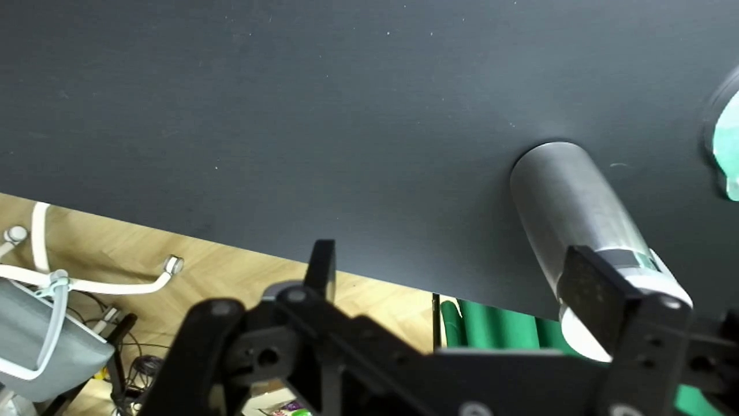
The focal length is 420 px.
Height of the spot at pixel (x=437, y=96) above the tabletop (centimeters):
0
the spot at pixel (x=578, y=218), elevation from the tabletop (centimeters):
16
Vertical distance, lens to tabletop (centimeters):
48
